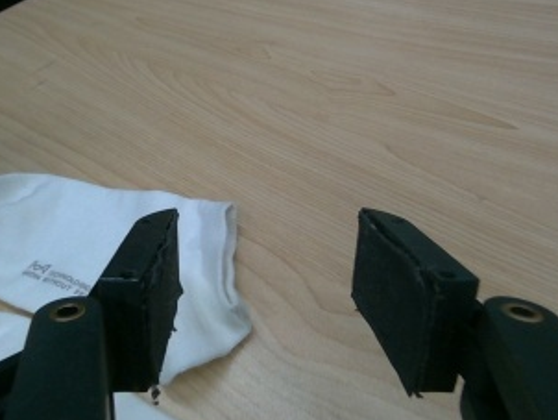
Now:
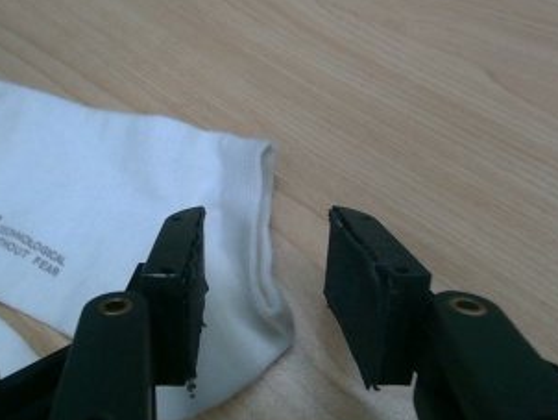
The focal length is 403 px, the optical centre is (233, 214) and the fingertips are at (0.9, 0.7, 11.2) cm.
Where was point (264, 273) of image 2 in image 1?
[228, 284]
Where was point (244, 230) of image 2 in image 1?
[215, 258]
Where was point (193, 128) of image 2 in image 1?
[180, 197]
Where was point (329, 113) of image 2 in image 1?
[276, 182]
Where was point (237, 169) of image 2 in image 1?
[210, 222]
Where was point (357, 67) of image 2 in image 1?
[295, 148]
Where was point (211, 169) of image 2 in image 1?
[194, 223]
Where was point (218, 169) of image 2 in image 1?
[199, 223]
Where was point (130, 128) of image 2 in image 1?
[137, 200]
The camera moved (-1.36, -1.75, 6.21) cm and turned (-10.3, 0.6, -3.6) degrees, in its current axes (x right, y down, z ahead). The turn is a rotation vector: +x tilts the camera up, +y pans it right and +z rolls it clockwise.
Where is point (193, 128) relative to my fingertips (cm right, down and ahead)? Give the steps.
In image 1: (180, 197)
Lens distortion: small
Corrected for the turn = (180, 197) rotated by (10.3, -0.6, 3.6) degrees = (178, 119)
Disparity in x = 178 - 193 = -15 px
Pixels from centre = 178 - 233 = -55 px
Depth = (focal length × move right - pixels from centre × move ahead) / disparity = (403 × (-1.36) - (-55) × 6.21) / (-15) = (-548.08 - (-341.55)) / (-15) = -206.53 / (-15) = 13.8 cm
Right of the camera = (x - centre x) × depth / focal length = (193 - 233) × 13.8 / 403 = -1.4 cm
Down from the camera = (y - centre y) × depth / focal length = (128 - 214) × 13.8 / 403 = -2.9 cm
From the fingertips = (right, down, depth) - fingertips = (-1.4, -2.9, 13.8) - (0.9, 0.7, 11.2) = (-2.3, -3.6, 2.6) cm
Is that point where the fingertips would close? no
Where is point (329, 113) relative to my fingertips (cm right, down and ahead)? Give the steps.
In image 1: (276, 182)
Lens distortion: small
Corrected for the turn = (276, 182) rotated by (10.3, -0.6, 3.6) degrees = (277, 110)
Disparity in x = 277 - 329 = -52 px
Pixels from centre = 277 - 233 = 44 px
Depth = (focal length × move right - pixels from centre × move ahead) / disparity = (403 × (-1.36) - 44 × 6.21) / (-52) = (-548.08 - 273.24) / (-52) = -821.32 / (-52) = 15.8 cm
Right of the camera = (x - centre x) × depth / focal length = (329 - 233) × 15.8 / 403 = 3.8 cm
Down from the camera = (y - centre y) × depth / focal length = (113 - 214) × 15.8 / 403 = -4.0 cm
From the fingertips = (right, down, depth) - fingertips = (3.8, -4.0, 15.8) - (0.9, 0.7, 11.2) = (2.9, -4.7, 4.6) cm
Is that point where the fingertips would close? no
